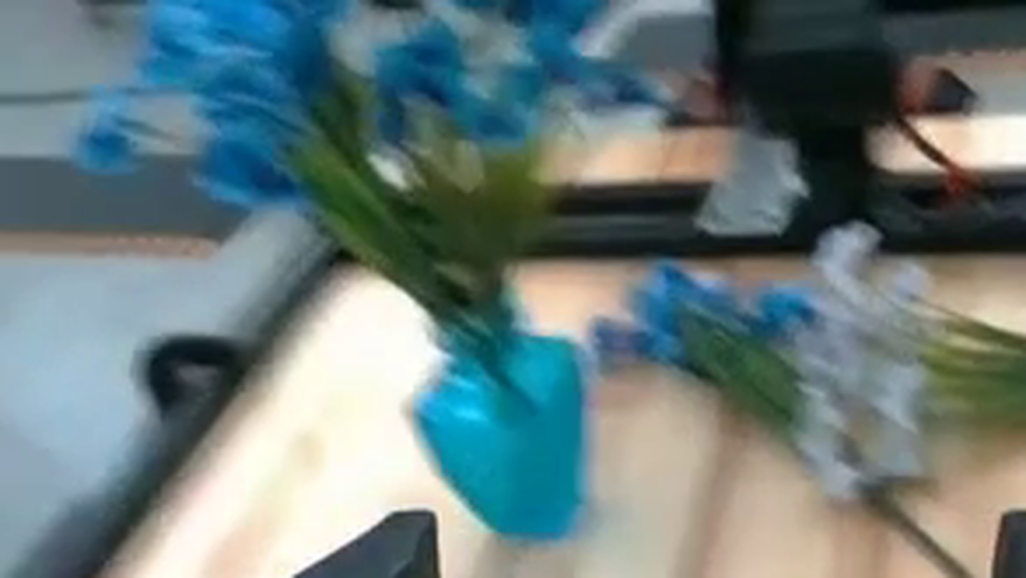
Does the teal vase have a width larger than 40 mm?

yes

